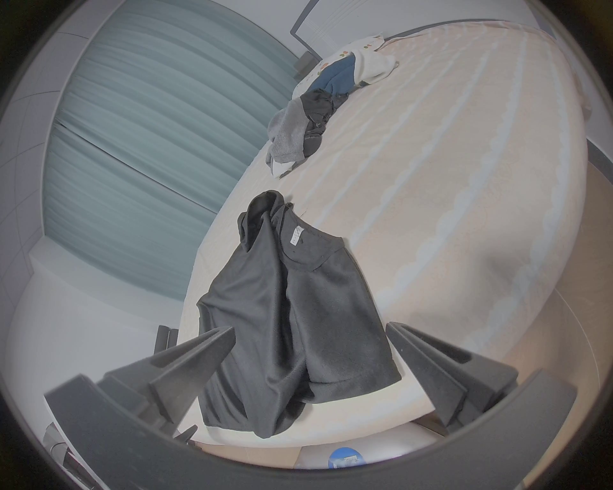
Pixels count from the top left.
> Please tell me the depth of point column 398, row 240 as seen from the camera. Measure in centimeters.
14.6 centimeters.
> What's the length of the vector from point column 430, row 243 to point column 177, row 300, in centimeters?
300.1 centimeters.
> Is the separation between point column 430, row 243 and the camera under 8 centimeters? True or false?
False.
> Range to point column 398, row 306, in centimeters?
12.3 centimeters.
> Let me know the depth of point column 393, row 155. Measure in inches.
7.4 inches.
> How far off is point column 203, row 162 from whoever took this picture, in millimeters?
1275 millimeters.
